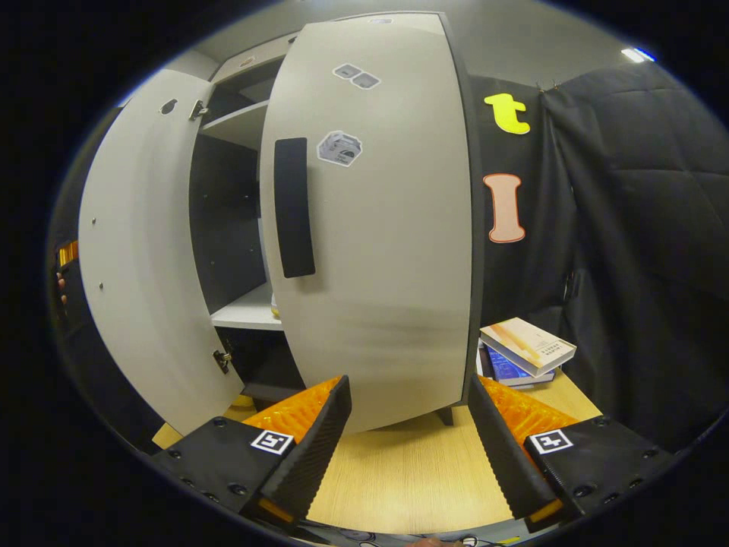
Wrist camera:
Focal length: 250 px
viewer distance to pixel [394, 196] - 25.1 centimetres
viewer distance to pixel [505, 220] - 74.2 centimetres
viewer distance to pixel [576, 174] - 57.9 centimetres
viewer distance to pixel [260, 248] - 66.1 centimetres
